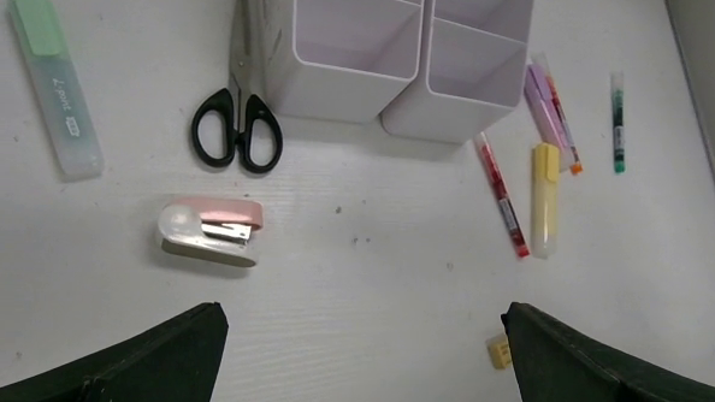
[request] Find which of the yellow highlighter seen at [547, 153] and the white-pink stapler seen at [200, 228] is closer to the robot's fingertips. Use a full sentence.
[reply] From the fingertips, the nearer of the yellow highlighter seen at [547, 153] and the white-pink stapler seen at [200, 228] is the white-pink stapler.
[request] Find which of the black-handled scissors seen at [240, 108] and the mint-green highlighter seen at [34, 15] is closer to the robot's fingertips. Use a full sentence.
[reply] From the fingertips, the nearer of the black-handled scissors seen at [240, 108] and the mint-green highlighter seen at [34, 15] is the black-handled scissors.
